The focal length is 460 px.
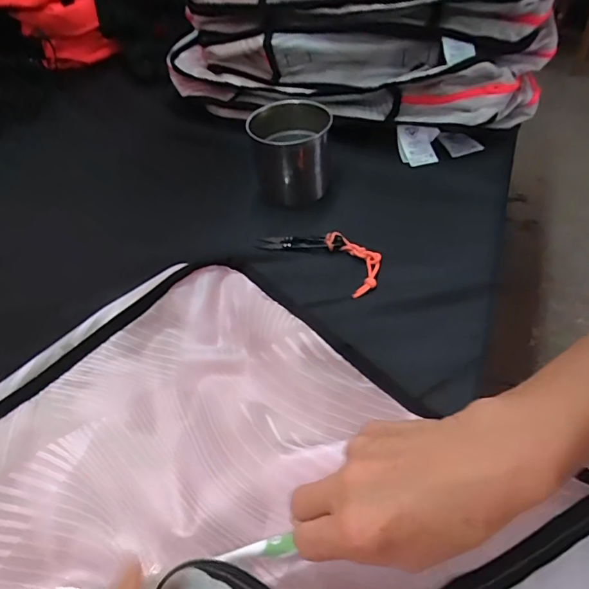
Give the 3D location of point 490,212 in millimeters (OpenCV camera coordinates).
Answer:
(248, -104, 577)

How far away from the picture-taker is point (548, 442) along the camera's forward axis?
23.3 centimetres

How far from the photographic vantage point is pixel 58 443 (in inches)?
12.95

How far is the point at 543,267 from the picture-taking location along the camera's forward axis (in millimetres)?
1378

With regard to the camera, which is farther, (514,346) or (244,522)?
(514,346)

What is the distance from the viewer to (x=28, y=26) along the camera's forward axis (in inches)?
33.67

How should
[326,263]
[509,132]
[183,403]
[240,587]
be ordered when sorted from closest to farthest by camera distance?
[240,587] → [183,403] → [326,263] → [509,132]

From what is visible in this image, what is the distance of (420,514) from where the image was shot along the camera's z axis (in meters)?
0.219

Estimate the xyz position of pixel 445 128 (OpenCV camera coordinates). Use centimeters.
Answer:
(20.2, -22.2, 60.9)

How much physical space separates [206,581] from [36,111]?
0.857 m

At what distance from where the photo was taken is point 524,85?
0.637 m

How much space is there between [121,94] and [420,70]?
0.571 meters

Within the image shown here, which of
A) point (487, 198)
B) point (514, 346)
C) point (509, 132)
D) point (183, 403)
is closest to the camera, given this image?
point (183, 403)

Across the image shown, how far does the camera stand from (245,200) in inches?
26.42

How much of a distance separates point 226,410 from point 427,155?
17.73 inches

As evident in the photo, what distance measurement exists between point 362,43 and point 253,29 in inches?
6.55

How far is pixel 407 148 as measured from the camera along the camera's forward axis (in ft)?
2.051

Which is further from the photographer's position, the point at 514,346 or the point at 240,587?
the point at 514,346

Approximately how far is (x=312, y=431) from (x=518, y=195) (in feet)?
5.693

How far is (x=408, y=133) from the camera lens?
62.1cm

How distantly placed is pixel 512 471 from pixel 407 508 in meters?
0.057

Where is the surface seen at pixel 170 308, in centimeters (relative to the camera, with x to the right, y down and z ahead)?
(-10.6, 1.2, 38.9)

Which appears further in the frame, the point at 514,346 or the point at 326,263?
the point at 514,346
